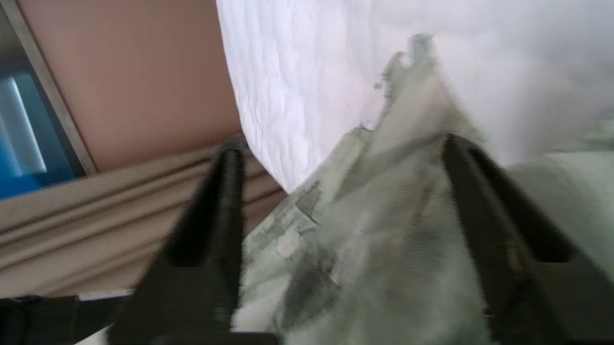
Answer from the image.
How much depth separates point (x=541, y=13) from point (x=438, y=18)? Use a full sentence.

The distance from the camera to point (x=438, y=18) minus the distance to point (x=541, y=13) comes out to 2.9 inches.

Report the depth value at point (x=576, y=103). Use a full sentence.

In this image, the depth of point (x=576, y=103) is roughly 7.7 inches.

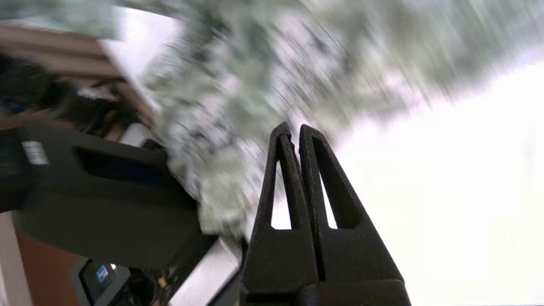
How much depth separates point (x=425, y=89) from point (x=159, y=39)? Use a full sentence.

The distance from the camera to point (x=159, y=39) minus the distance to point (x=425, y=89) comes out to 12.6 inches.

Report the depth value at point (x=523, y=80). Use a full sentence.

In this image, the depth of point (x=523, y=80) is roughly 8.5 inches.

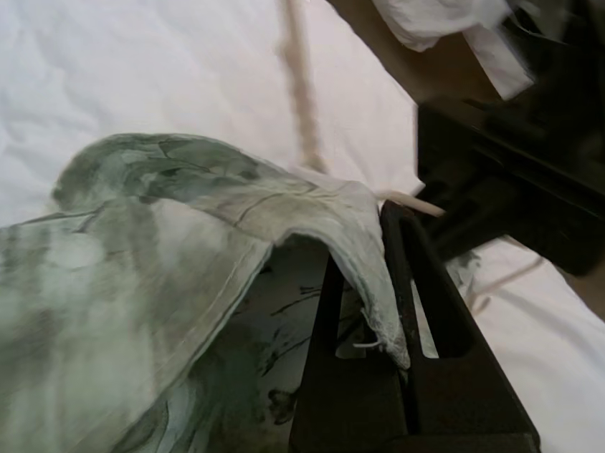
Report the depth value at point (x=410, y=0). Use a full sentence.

In this image, the depth of point (x=410, y=0) is roughly 36.4 inches.

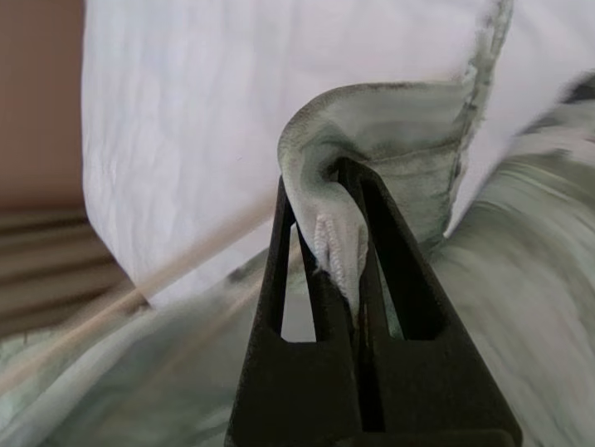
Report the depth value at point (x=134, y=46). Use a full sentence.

In this image, the depth of point (x=134, y=46) is roughly 28.3 inches.

